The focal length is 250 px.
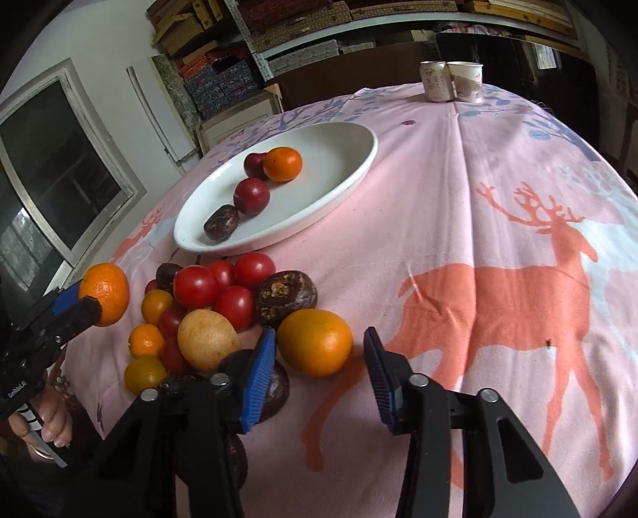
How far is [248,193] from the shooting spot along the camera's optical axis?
0.727 ft

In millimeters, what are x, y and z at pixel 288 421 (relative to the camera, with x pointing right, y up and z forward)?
(-16, -77, 109)

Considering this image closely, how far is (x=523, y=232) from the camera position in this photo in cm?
13.0

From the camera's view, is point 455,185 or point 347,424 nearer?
point 347,424

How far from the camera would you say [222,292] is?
158 millimetres

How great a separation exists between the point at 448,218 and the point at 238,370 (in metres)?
0.169

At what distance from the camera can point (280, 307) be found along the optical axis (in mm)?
143

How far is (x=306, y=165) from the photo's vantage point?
29.3cm

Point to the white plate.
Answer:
(351, 175)

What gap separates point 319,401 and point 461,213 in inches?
6.42

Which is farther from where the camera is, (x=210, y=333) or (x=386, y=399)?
(x=210, y=333)

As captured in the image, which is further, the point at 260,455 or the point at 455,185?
the point at 455,185

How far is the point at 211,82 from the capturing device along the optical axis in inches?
44.88

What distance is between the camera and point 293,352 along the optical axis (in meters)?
0.112

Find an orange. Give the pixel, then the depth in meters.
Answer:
[315, 343], 0.109 meters

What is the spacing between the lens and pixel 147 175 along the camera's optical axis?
111.6 centimetres

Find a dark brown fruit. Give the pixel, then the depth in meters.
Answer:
(285, 297), 0.146 meters

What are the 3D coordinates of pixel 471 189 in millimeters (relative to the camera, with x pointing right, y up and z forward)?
(130, 71, 175)

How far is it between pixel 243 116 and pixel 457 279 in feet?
4.914

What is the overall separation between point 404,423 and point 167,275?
0.215 m
